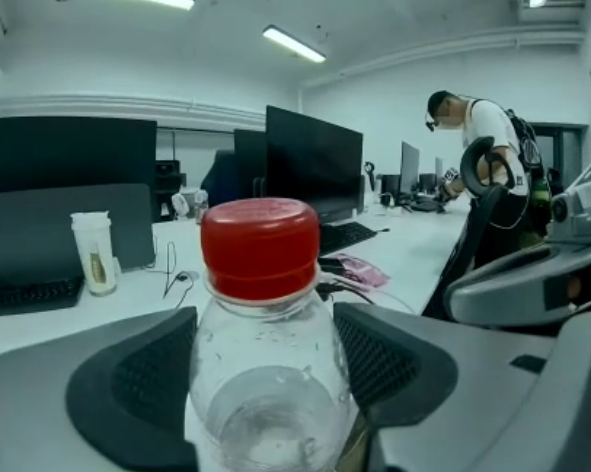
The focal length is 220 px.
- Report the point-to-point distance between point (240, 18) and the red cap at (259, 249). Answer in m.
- ~3.84 m
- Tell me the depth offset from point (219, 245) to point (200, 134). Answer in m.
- ~3.29 m
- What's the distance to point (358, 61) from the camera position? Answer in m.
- ~3.22 m
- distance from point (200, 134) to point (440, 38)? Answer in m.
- ~4.28 m
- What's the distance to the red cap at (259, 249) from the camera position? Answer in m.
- ~0.06 m
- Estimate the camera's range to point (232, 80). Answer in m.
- ~3.04 m
